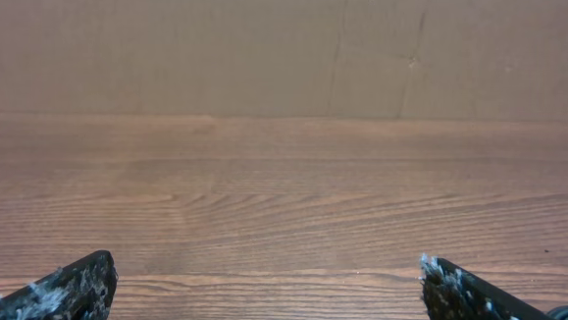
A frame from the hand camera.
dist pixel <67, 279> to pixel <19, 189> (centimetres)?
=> 41.7 centimetres
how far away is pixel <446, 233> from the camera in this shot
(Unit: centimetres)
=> 36.3 centimetres
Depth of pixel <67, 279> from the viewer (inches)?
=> 2.8 inches
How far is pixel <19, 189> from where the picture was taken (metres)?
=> 0.382 metres
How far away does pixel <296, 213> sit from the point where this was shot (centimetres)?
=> 37.8 centimetres
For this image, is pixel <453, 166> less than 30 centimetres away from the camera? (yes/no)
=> No
